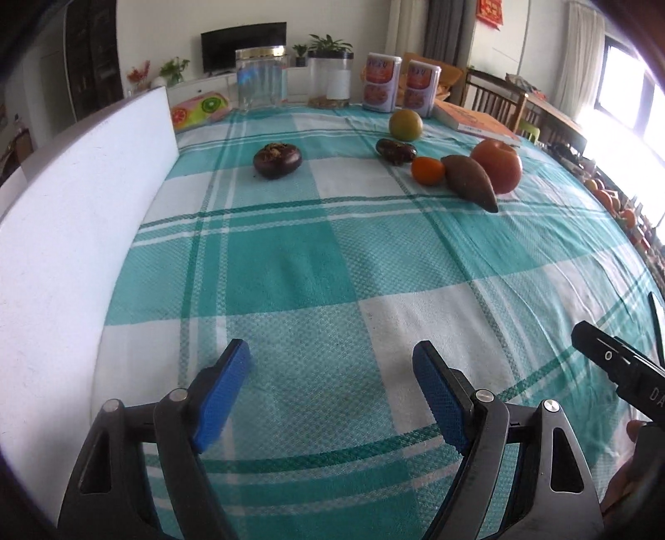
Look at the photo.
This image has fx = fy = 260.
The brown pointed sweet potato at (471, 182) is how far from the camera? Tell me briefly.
Along the camera's viewing axis, the brown pointed sweet potato at (471, 182) is 0.200 m out.

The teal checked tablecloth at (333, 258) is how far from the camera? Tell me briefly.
Along the camera's viewing axis, the teal checked tablecloth at (333, 258) is 0.161 m out.

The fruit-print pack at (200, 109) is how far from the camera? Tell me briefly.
Along the camera's viewing axis, the fruit-print pack at (200, 109) is 0.316 m out.

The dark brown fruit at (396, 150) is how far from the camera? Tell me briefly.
Along the camera's viewing axis, the dark brown fruit at (396, 150) is 0.236 m out.

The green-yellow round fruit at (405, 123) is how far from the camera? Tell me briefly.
Along the camera's viewing axis, the green-yellow round fruit at (405, 123) is 0.291 m out.

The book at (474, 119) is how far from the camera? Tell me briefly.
Along the camera's viewing axis, the book at (474, 119) is 0.414 m out.

